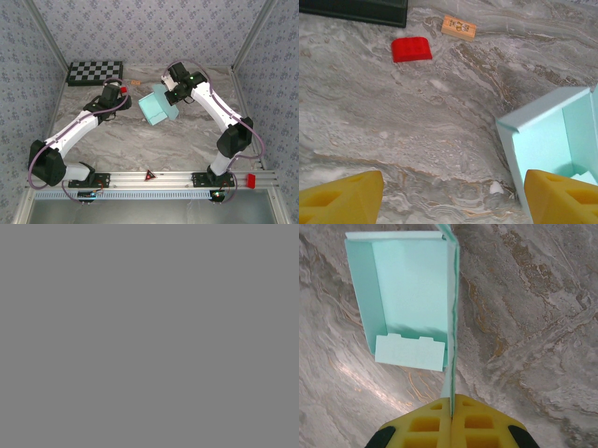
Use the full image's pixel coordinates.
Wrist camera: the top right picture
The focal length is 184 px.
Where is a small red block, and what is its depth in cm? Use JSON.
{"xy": [411, 49], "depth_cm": 28.6}
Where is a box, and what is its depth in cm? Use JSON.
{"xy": [547, 135], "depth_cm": 24.7}
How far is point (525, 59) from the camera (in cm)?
35.7
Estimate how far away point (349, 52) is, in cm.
28.1
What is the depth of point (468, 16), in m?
0.357
